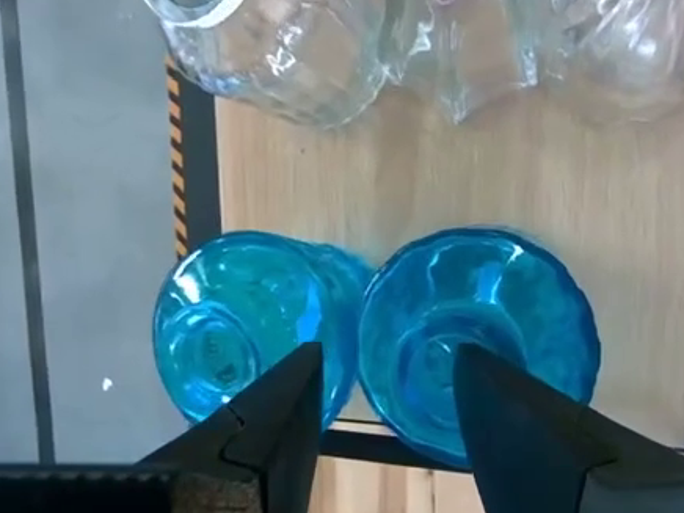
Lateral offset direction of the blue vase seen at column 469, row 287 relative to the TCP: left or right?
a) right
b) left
a) right

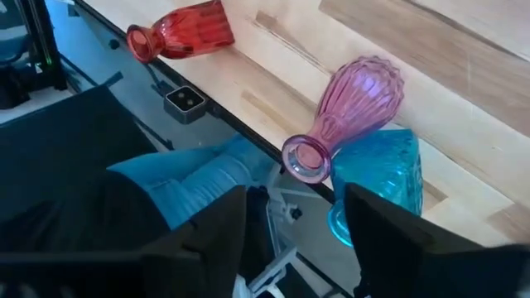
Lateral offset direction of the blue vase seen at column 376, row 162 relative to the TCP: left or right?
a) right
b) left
a) right

